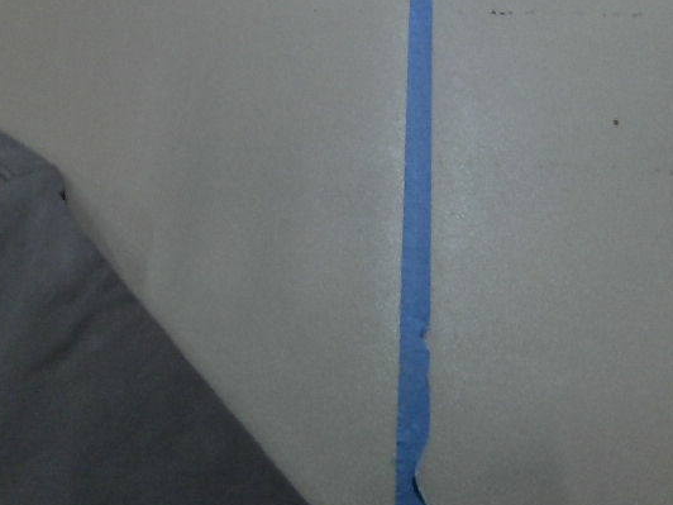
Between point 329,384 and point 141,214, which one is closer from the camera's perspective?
point 329,384

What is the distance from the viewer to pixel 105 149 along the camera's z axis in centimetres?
23.3

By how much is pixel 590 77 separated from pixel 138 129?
0.187 metres

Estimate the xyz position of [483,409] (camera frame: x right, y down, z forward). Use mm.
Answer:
(46, 49, 187)

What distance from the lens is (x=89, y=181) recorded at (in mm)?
227

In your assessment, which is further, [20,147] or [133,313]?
[20,147]

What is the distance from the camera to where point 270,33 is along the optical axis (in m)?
0.258

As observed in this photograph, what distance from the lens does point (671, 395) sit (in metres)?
0.188

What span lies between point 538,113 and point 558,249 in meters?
0.061

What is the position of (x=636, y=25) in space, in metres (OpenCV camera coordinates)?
(0.129, -0.098, 0.254)

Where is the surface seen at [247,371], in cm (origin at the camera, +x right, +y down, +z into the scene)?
(-3.0, 3.9, 19.3)

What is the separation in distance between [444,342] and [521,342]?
25 mm

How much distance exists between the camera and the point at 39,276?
8.20 inches

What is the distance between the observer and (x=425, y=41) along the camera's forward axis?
253mm

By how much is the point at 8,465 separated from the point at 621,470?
188mm

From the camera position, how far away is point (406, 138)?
0.232 meters

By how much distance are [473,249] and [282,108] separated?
0.317ft

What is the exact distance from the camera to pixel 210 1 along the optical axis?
268 mm

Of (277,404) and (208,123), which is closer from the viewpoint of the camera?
(277,404)

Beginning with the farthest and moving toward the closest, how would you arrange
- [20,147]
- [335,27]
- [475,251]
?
[335,27]
[20,147]
[475,251]

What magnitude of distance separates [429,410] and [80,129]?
17.7 centimetres

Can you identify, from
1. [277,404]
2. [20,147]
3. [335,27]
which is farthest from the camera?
[335,27]

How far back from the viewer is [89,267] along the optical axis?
209 millimetres
